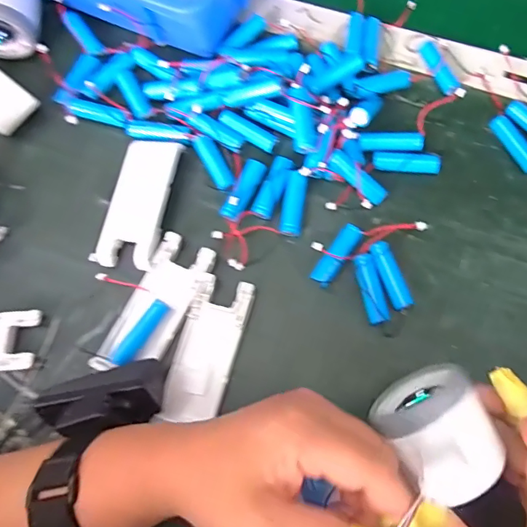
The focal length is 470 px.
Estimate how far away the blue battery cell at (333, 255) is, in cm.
34.7
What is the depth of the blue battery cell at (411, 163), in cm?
37.3
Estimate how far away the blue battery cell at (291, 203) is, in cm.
36.3
